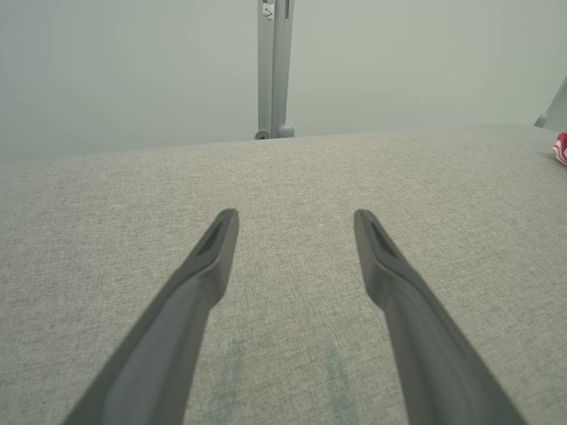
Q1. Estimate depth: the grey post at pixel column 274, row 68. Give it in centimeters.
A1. 59.9

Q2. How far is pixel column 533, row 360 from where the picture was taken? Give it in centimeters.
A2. 14.9

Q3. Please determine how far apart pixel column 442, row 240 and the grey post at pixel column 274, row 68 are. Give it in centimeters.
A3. 52.6

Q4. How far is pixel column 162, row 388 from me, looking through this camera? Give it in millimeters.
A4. 58

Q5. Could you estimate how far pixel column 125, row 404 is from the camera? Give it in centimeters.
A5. 5.3

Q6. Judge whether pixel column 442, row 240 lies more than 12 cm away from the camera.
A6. yes

